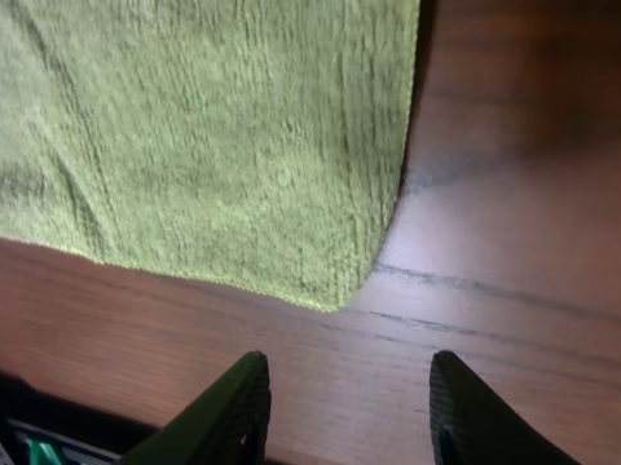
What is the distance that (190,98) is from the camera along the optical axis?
0.15 metres

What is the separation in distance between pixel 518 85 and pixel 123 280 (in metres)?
0.20

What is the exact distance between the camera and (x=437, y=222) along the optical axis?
0.14 m

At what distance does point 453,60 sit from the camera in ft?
0.38

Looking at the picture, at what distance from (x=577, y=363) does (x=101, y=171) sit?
0.670ft

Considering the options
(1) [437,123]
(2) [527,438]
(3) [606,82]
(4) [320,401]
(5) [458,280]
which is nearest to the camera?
(2) [527,438]

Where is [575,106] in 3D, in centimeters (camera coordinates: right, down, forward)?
(7.2, -3.4, 10.7)

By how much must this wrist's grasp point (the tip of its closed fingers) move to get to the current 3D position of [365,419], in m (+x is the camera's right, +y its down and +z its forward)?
(0.018, 0.053, 0.101)

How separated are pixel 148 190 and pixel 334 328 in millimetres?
98

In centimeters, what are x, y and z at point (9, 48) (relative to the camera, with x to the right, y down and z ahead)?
(-11.9, -7.3, 17.6)

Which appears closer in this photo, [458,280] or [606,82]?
[606,82]

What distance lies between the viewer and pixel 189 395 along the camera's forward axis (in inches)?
9.52

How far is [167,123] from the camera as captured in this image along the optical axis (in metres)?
0.16

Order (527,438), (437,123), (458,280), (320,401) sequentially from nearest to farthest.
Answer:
1. (527,438)
2. (437,123)
3. (458,280)
4. (320,401)

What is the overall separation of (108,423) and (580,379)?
290 mm

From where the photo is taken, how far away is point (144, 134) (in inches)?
6.70

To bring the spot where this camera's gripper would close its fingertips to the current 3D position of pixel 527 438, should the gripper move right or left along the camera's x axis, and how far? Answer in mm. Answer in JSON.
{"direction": "right", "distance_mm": 22}

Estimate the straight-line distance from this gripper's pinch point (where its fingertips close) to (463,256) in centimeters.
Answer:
6.9

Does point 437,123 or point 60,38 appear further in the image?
point 60,38

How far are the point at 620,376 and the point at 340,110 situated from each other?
5.21 inches

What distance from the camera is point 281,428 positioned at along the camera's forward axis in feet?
0.73

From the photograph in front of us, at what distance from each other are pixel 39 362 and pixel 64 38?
222 mm

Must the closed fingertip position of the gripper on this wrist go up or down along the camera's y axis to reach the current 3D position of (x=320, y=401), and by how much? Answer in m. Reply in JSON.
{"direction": "down", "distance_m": 0.046}

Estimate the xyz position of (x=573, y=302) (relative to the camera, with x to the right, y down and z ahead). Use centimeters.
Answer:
(8.7, 2.3, 13.1)

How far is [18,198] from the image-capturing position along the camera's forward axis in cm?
21.6

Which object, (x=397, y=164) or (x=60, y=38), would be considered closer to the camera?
(x=397, y=164)

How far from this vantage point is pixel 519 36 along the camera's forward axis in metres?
0.10
